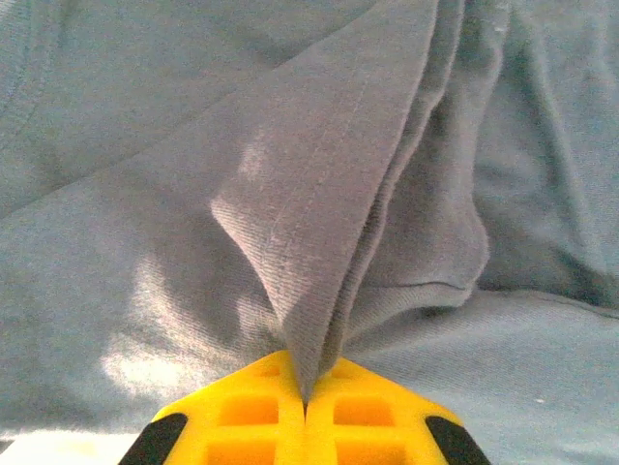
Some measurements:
the surface at (x=154, y=202) distance from viewpoint (m):
0.127
nearer item, the surface at (x=451, y=429) vs the surface at (x=131, y=184):
surface at (x=451, y=429)
farther object (the surface at (x=485, y=73) | the surface at (x=338, y=423)):
surface at (x=485, y=73)
